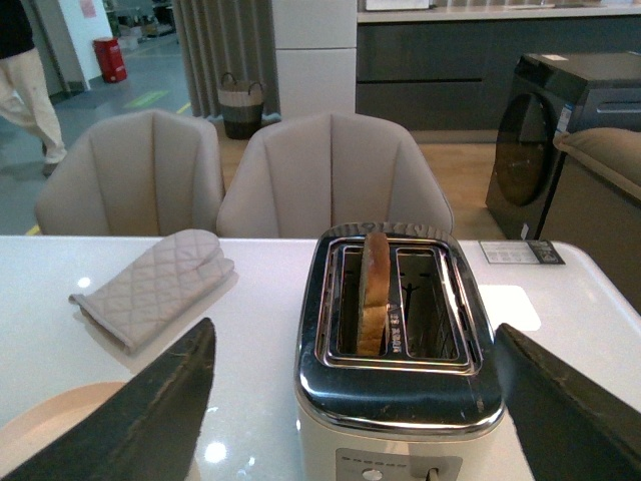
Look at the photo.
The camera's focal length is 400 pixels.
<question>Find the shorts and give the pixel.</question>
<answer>Shorts not visible</answer>
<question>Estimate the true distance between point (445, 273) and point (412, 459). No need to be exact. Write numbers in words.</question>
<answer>One hundred seventy-five millimetres</answer>
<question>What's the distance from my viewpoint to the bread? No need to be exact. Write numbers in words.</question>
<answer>Three hundred fourteen millimetres</answer>
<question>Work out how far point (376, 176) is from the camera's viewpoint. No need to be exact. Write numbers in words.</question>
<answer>Nine hundred five millimetres</answer>
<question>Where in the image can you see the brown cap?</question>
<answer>No brown cap visible</answer>
